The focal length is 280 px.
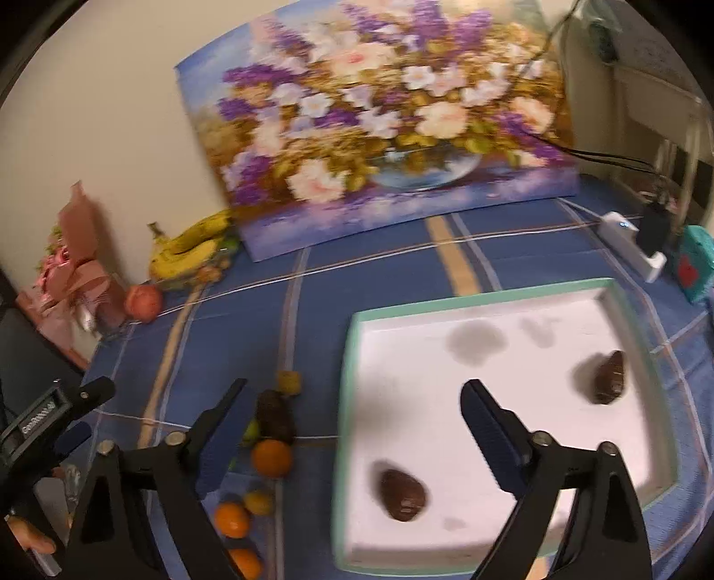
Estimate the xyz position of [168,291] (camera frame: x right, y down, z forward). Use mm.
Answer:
(-385, -31, 468)

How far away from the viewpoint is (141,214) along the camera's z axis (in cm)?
42.6

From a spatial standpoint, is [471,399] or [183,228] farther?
[183,228]

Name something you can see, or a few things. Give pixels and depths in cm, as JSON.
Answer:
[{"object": "white tray", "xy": [476, 327], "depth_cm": 24.6}]

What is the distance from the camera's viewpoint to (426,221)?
0.381 meters

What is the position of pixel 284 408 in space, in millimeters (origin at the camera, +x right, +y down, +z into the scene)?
(-66, 93, 234)

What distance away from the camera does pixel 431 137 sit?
0.314 meters

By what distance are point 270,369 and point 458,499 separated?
22.7 cm

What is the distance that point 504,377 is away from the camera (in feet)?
0.678

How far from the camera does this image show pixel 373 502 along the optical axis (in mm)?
172

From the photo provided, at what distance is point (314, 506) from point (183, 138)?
22.02 inches

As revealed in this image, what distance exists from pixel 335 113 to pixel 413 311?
10.99 inches

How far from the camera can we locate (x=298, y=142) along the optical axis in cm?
32.6

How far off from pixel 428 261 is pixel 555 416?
22.4 cm

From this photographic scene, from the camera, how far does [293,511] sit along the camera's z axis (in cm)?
18.2

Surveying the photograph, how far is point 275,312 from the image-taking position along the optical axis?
0.342m

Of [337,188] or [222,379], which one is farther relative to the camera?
[337,188]

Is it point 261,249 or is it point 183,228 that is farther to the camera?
point 183,228
